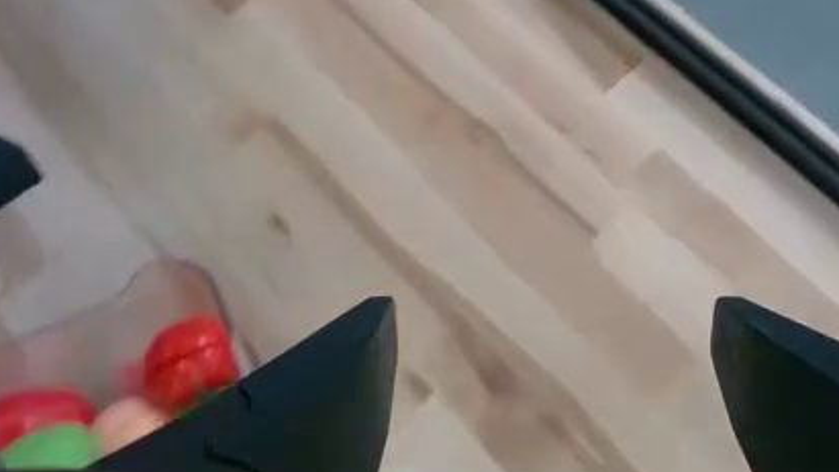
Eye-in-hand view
Operator: The light green fruit: still ahead of the fingertips after they advance 70 mm in the direction they face?
A. Yes
B. No
Robot: A. Yes
Operator: How far must the end effector travel sideways and vertically to aim directly at the light green fruit?
A. right: 231 mm, up: 166 mm
B. left: 231 mm, up: 166 mm
C. right: 231 mm, down: 166 mm
D. left: 231 mm, down: 166 mm
Robot: D. left: 231 mm, down: 166 mm
